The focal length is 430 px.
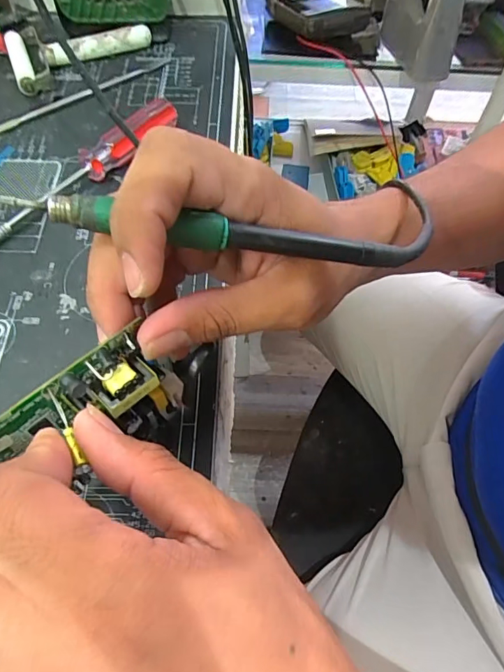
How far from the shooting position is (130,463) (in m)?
0.133

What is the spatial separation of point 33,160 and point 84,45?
0.130m

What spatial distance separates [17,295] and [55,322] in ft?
0.112

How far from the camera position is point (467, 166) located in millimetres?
284

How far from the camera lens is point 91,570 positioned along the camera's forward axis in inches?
3.72

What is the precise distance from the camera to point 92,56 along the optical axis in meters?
0.415

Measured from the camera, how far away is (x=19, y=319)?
0.270 metres

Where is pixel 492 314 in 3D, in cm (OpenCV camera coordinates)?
(25.2, -1.9, 44.9)

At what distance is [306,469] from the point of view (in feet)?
1.678

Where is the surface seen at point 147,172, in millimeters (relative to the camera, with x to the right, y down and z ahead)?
(-32, -50, 142)

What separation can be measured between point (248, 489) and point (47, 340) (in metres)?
0.812

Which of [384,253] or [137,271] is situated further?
[384,253]

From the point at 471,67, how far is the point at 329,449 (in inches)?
25.78

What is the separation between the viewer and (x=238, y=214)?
6.77 inches

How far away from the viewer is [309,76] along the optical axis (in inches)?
29.82

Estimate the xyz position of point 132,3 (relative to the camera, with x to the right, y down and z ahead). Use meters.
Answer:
(-0.103, -0.284, 0.414)

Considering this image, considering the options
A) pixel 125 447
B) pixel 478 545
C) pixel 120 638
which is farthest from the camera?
pixel 478 545

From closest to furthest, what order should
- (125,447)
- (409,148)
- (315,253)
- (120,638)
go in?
(120,638) < (125,447) < (315,253) < (409,148)

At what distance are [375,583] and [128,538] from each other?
333mm

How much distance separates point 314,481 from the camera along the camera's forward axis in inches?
19.84

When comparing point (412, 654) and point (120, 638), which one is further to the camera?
point (412, 654)

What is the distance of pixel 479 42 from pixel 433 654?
0.965 m

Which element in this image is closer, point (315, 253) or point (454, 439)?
point (315, 253)
